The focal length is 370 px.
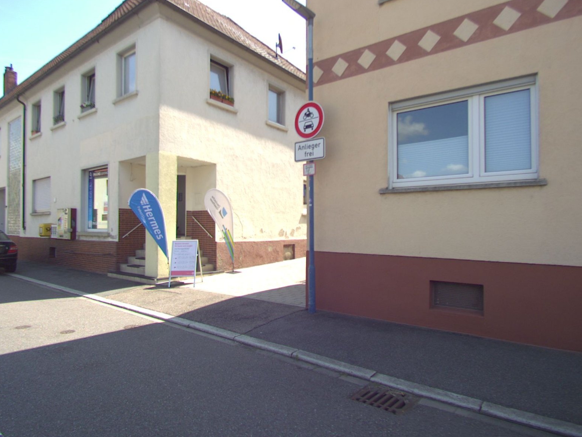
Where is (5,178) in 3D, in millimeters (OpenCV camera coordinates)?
(-13672, -1849, 16713)

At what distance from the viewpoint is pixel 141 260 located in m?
10.1

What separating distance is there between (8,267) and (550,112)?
47.2 ft

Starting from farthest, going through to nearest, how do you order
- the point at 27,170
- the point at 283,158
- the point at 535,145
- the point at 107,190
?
the point at 27,170, the point at 283,158, the point at 107,190, the point at 535,145

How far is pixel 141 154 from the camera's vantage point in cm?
965

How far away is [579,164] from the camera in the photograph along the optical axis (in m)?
4.47

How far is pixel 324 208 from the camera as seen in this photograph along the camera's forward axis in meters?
16.5

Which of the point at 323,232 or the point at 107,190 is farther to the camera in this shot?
the point at 323,232

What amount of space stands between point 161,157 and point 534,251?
7889 millimetres

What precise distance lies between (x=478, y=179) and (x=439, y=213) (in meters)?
0.64

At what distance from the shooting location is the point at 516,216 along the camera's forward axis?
15.8ft

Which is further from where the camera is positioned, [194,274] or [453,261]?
[194,274]

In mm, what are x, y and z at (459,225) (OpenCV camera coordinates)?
(2219, 95, 5140)

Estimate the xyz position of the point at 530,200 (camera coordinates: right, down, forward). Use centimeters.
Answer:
(285, -22, 471)

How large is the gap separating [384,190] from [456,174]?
96 centimetres

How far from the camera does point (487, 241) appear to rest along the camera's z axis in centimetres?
496

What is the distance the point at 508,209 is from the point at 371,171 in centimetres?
184

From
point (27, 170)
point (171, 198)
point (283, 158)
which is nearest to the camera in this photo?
point (171, 198)

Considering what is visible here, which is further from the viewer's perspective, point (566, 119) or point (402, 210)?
point (402, 210)

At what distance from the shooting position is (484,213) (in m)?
4.99

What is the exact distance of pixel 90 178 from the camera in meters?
11.8

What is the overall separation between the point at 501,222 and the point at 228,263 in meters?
7.86

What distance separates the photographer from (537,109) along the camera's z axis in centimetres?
478
